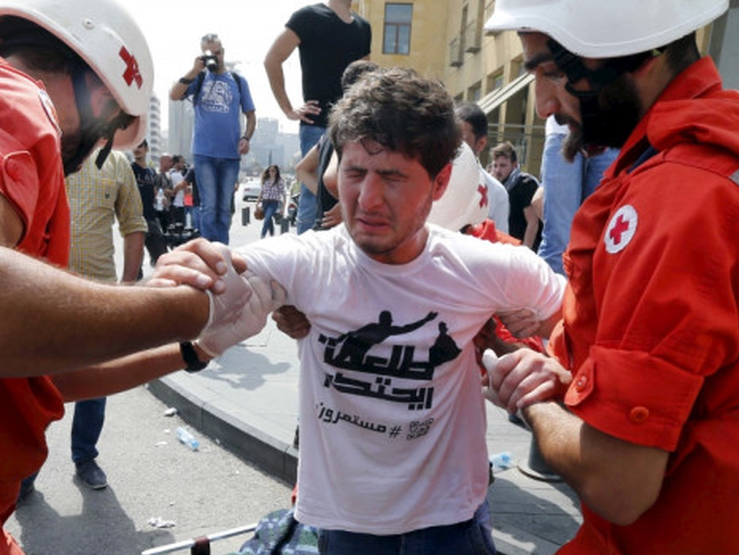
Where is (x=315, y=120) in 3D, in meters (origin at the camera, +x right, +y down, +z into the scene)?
(-0.39, -1.12, 4.67)

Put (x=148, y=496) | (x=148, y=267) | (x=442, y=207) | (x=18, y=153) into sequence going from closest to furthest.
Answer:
(x=18, y=153) → (x=442, y=207) → (x=148, y=496) → (x=148, y=267)

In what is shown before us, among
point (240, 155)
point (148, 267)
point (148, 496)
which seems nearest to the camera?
point (148, 496)

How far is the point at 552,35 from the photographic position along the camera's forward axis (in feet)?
4.85

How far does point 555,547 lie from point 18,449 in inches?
109

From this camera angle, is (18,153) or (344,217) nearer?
(18,153)

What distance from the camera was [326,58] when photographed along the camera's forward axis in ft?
15.5

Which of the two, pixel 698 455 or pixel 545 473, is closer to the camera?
pixel 698 455

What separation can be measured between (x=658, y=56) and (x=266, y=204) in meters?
15.5

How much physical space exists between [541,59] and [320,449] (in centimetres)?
126

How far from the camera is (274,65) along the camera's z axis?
4831 mm

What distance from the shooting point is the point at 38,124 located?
1.09m

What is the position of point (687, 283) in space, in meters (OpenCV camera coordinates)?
(0.50, 0.01, 1.05)

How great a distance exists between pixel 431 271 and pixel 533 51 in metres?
0.71

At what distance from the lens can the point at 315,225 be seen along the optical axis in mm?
4338

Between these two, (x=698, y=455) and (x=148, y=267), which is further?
(x=148, y=267)

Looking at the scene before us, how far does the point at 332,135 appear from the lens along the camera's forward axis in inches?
82.6

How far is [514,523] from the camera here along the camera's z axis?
11.6 feet

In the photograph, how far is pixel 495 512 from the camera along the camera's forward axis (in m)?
3.63

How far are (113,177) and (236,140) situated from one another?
2482 millimetres

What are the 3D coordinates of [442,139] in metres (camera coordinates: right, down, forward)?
(0.22, -0.42, 2.02)

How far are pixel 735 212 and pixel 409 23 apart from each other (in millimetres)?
36326

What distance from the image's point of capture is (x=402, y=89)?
194 cm
